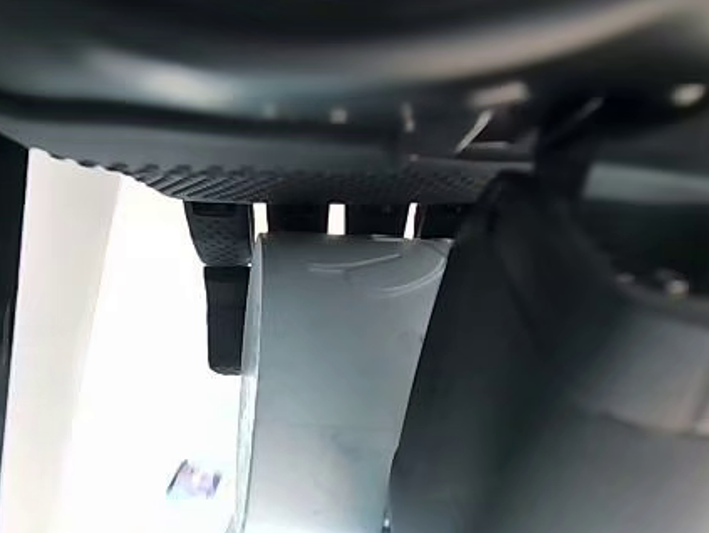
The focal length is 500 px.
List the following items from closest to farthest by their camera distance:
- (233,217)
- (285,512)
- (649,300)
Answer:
1. (649,300)
2. (285,512)
3. (233,217)

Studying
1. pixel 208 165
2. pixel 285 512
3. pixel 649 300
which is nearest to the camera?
pixel 649 300

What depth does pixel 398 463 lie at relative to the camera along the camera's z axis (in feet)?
0.249

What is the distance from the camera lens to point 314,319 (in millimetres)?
97

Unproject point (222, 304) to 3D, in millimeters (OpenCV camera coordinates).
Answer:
(-37, 10, 137)

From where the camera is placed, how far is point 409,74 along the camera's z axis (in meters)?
0.048

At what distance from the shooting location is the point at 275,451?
0.092m

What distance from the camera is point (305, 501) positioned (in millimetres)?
93

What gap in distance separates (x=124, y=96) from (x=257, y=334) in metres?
0.059

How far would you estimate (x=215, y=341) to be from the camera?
13.9 centimetres

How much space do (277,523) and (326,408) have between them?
0.025 meters

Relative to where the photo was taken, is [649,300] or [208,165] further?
[208,165]

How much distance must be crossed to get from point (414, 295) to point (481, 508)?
0.051 metres

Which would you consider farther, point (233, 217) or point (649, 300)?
point (233, 217)

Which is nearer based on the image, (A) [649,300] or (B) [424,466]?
(A) [649,300]

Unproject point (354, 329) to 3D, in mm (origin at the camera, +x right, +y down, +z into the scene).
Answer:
(0, 12, 97)

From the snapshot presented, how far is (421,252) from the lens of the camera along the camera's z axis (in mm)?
108

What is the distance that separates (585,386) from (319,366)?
0.057 meters

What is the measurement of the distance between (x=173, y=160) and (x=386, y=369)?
5.5 cm

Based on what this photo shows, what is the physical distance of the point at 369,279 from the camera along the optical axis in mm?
102

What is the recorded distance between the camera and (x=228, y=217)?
0.413 feet

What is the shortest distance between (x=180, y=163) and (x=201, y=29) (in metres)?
0.020

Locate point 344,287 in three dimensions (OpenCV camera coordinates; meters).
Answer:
(-0.002, 0.004, 0.101)
